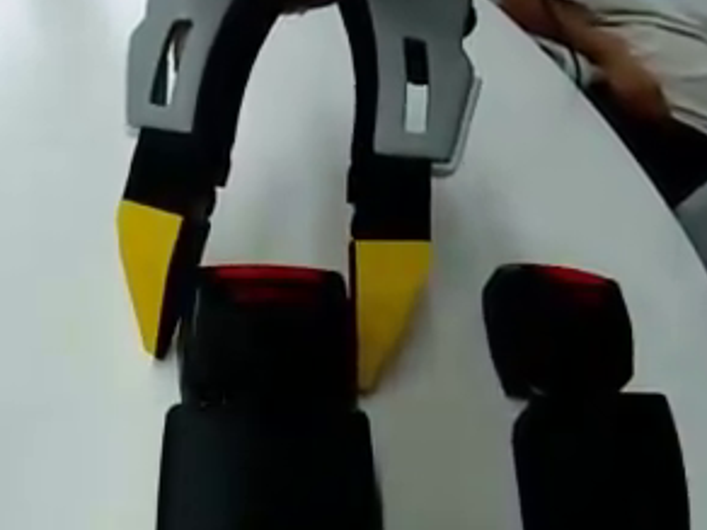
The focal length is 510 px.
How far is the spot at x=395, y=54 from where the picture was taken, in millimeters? Close to 134 mm.
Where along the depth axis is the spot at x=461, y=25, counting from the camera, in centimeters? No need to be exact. Close to 13 cm.
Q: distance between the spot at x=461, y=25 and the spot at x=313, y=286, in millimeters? That's roughly 89 mm.
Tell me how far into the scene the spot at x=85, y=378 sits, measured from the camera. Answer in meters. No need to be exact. It's roughly 0.14 m from the lens.
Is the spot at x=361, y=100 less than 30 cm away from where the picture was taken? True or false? true
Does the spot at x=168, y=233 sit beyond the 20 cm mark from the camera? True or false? false
